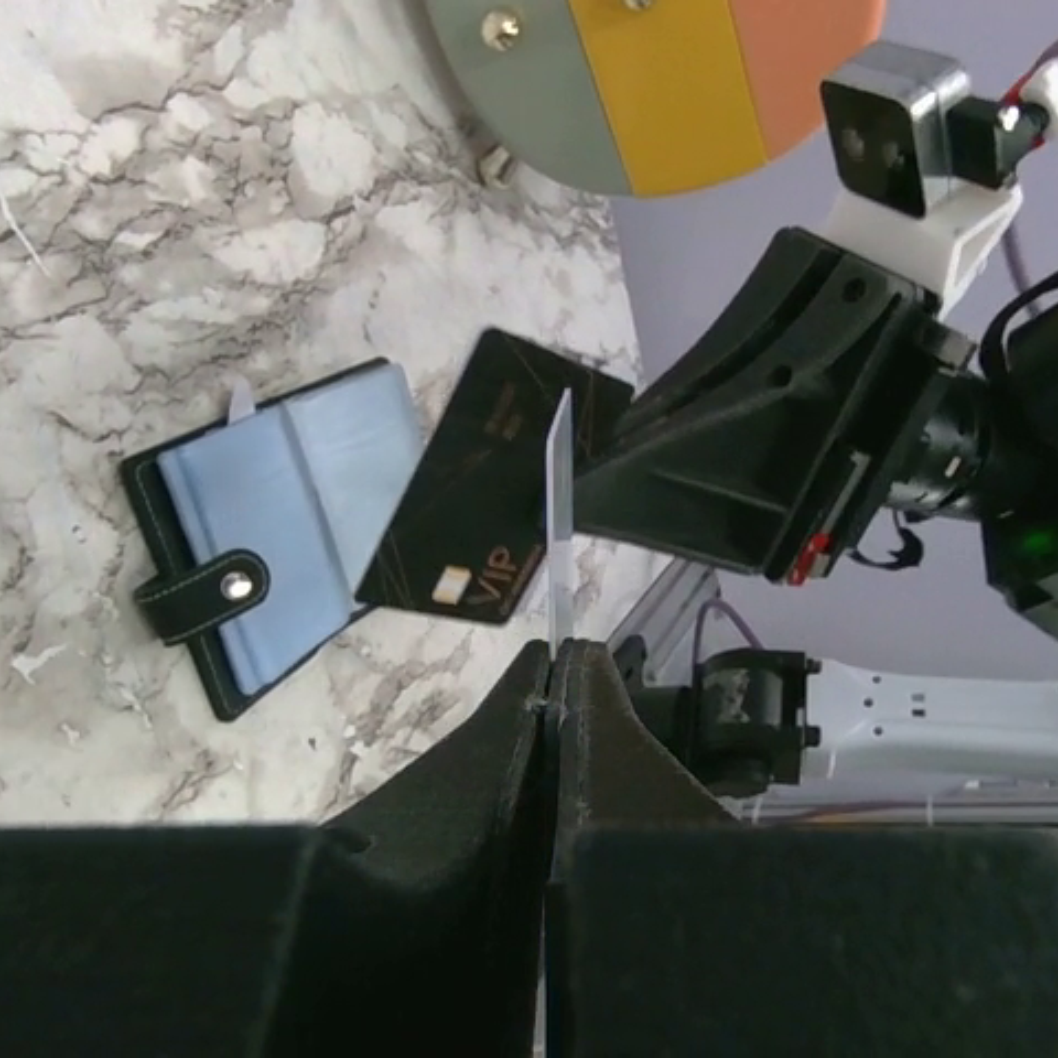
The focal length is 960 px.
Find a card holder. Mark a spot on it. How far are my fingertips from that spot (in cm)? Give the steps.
Where the fingertips would meet: pixel (557, 660), depth ~ 14.9 cm
Card holder: pixel (234, 567), depth ~ 32.3 cm
Forward = object depth - fingertip depth = 32.3 - 14.9 = 17.4 cm
Right of the fingertips ~ -11.8 cm
Down from the fingertips ~ -0.9 cm
Distance = sqrt(forward**2 + right**2 + down**2) = sqrt(17.4**2 + (-11.8)**2 + (-0.9)**2) = 21.0 cm
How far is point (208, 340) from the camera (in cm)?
36.7
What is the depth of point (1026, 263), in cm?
73.6
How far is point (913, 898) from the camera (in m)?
0.032
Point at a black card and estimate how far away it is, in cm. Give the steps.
Pixel: (461, 545)
Edges: (433, 613), (562, 355)
Size in pixels = sqrt((562 - 433)**2 + (613 - 355)**2) = 288 px
Physical size ~ 8.2 cm
Depth = focal length * physical size / size in pixels = 960 * 8.2 / 288 = 27.3 cm
